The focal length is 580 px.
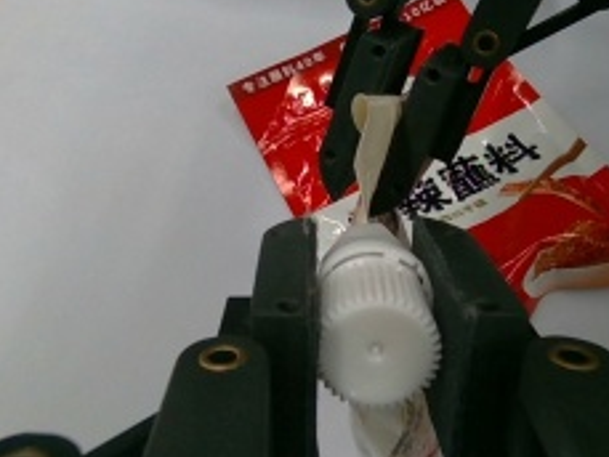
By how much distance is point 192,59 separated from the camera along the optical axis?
1.285ft

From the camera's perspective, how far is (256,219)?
325 mm

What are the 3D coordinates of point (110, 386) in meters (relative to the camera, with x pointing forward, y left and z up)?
(0.291, 0.099, -0.080)

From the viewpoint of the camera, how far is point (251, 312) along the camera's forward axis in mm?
78

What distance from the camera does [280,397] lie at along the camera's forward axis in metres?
0.078

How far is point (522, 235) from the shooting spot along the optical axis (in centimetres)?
27.1

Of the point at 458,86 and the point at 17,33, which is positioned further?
the point at 17,33

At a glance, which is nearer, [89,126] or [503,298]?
[503,298]

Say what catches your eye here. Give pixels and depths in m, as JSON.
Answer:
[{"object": "white ribbed cap", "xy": [378, 325], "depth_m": 0.085}]

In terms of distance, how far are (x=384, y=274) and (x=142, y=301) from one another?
24.4 cm

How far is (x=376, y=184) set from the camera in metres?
0.134

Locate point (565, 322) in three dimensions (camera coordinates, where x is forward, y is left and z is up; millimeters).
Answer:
(272, -123, -45)

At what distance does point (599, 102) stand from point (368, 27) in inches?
9.78

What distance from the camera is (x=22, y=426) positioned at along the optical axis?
0.288 metres

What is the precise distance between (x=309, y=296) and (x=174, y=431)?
30 mm

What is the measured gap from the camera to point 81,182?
1.168 ft

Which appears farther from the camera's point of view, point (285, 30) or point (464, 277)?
point (285, 30)

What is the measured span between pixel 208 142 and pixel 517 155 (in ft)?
0.590
